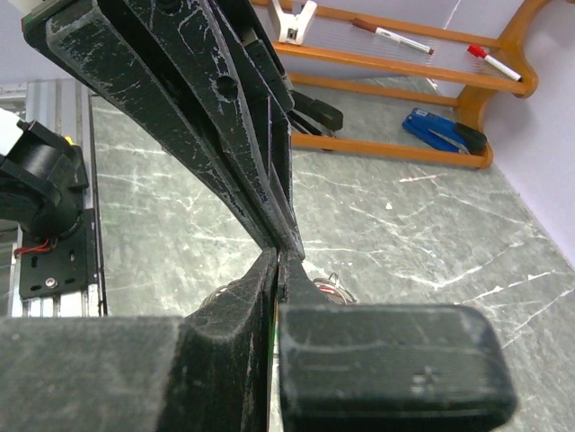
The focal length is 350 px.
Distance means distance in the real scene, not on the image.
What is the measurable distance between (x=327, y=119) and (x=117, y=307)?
0.416m

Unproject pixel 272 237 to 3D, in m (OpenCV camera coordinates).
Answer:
(-0.010, 0.011, 0.158)

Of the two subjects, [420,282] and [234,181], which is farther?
[420,282]

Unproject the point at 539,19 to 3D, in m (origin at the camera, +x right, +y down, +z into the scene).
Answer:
(0.419, -0.331, 0.597)

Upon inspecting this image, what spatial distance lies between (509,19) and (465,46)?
0.099 meters

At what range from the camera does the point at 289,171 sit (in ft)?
0.588

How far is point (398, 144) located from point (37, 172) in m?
0.569

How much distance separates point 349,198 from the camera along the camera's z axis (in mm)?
584

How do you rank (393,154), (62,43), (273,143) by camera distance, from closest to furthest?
1. (62,43)
2. (273,143)
3. (393,154)

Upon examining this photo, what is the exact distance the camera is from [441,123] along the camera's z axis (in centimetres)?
66.0

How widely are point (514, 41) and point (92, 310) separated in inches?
30.66

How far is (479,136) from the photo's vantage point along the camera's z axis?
2.113 feet

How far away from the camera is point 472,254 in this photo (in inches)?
22.39

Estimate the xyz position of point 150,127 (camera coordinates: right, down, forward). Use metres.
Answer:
(-0.055, -0.033, 0.135)

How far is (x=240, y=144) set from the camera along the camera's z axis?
13.9 centimetres

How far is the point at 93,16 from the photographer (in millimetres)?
107

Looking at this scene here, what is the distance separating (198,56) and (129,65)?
0.077ft

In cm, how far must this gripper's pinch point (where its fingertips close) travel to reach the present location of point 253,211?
2.3

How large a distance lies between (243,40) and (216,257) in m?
0.366

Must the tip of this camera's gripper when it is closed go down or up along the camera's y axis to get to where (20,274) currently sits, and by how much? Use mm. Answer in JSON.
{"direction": "down", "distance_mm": 56}

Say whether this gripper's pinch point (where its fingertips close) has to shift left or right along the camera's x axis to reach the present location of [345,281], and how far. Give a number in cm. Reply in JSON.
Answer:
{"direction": "right", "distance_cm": 7.6}

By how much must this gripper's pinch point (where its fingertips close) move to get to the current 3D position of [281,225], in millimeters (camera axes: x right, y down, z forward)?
(-2, -12, 4)

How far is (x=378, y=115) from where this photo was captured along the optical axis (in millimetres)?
715

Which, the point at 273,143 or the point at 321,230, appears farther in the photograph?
the point at 321,230

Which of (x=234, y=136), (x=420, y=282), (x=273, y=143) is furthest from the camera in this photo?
(x=420, y=282)

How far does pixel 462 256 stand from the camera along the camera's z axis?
0.563 m

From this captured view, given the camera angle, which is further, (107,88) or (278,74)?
(278,74)
